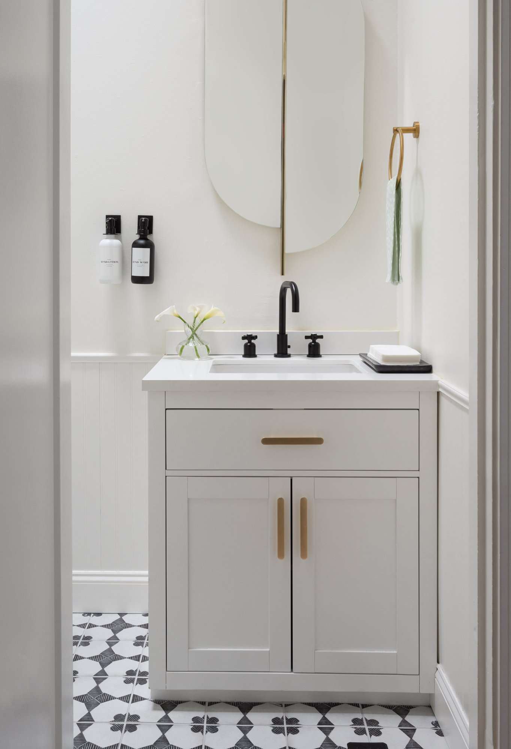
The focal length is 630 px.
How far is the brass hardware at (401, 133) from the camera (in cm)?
181.9
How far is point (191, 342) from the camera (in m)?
1.987
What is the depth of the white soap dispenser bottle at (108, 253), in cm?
205.1
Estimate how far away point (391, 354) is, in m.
1.671
